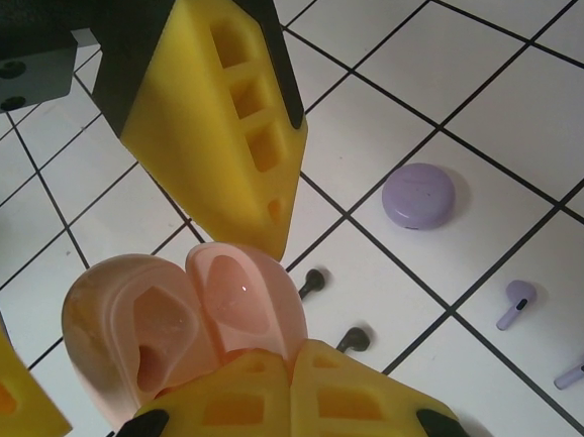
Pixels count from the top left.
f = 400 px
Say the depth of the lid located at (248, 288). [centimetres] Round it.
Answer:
It's roughly 8 centimetres from the lens.
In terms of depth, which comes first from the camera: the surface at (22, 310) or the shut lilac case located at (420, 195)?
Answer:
It looks like the shut lilac case located at (420, 195) is nearer.
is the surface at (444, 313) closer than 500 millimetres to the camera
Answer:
yes
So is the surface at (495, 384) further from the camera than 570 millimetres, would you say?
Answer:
no
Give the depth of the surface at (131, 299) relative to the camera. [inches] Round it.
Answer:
Roughly 3 inches.
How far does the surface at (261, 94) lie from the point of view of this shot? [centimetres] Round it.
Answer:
About 9 centimetres from the camera.
